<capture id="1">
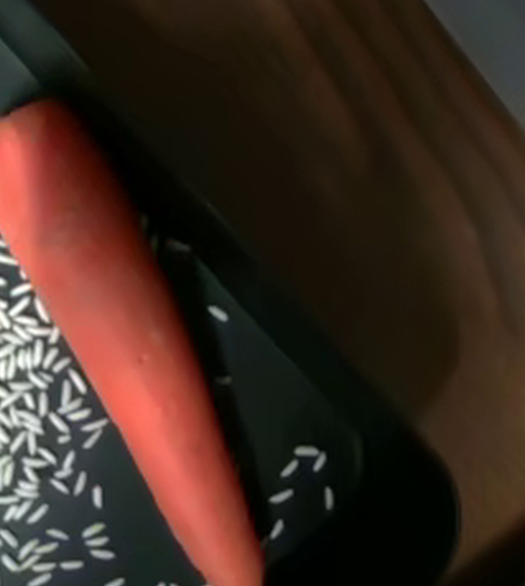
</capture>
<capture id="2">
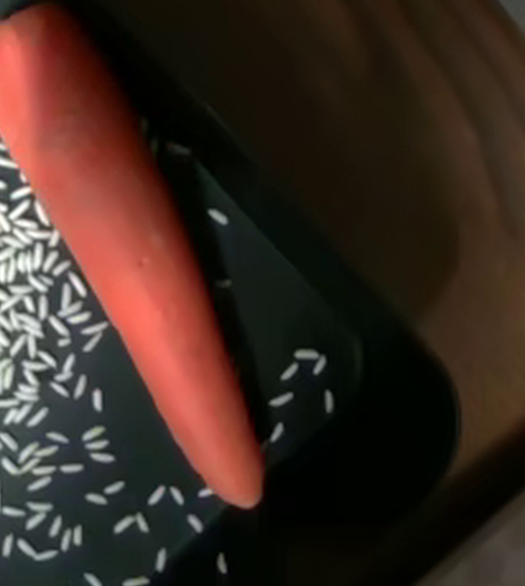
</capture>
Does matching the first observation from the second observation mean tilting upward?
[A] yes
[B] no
A
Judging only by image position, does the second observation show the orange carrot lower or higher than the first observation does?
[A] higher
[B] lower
A
